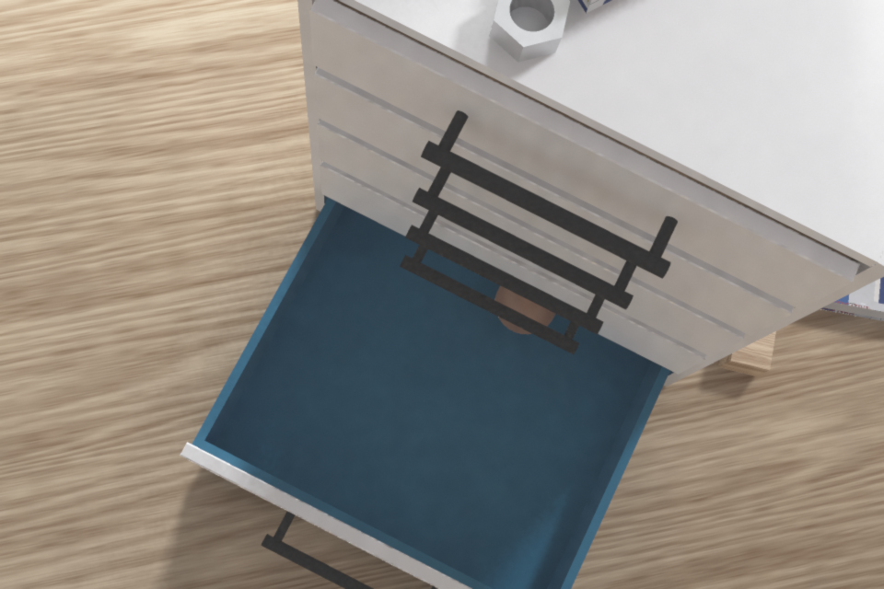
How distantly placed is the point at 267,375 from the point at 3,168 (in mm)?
319

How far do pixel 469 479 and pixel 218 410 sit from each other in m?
0.234

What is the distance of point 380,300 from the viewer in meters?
1.065

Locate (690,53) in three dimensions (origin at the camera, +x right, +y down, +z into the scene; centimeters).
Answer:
(14.1, -13.7, 65.2)

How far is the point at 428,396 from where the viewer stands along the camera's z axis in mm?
1049

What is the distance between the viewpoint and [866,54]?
661 millimetres

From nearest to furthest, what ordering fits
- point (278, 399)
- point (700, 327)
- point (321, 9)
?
1. point (321, 9)
2. point (700, 327)
3. point (278, 399)

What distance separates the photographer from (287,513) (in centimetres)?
97.7

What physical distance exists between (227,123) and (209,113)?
0.020 metres

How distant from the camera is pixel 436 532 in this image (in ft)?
3.358

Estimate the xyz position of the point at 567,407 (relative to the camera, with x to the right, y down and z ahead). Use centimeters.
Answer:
(11.6, 10.4, 105.8)

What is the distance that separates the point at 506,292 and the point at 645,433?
0.631 feet

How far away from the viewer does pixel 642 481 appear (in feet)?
3.482

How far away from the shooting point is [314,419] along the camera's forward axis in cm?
103.6

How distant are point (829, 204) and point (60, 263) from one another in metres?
0.709

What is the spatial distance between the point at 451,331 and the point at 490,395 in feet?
0.226

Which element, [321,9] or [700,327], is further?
[700,327]

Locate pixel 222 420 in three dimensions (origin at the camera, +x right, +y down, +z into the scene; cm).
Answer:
(-19.2, 11.0, 100.2)

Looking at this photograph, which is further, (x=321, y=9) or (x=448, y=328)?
(x=448, y=328)

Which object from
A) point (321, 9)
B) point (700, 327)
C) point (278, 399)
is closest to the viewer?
point (321, 9)

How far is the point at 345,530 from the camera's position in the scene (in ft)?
3.096

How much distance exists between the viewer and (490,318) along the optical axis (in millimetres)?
1070
